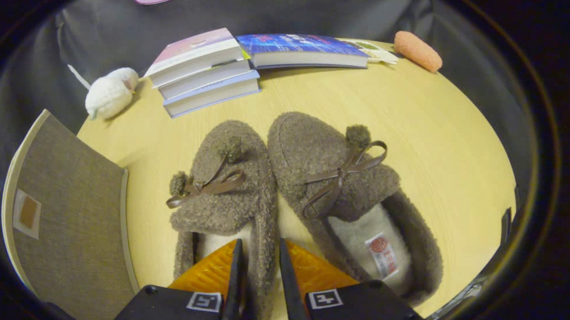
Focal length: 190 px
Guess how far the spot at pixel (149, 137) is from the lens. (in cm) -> Approximately 27.1 cm
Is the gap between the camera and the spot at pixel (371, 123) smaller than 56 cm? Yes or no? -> Yes
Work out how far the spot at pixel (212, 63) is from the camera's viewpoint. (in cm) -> Approximately 25.4 cm
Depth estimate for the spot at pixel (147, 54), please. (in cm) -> Approximately 47.1 cm
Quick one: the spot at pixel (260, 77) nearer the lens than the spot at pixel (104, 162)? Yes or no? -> No
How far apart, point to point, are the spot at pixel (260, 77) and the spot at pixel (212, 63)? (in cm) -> Approximately 11.3 cm
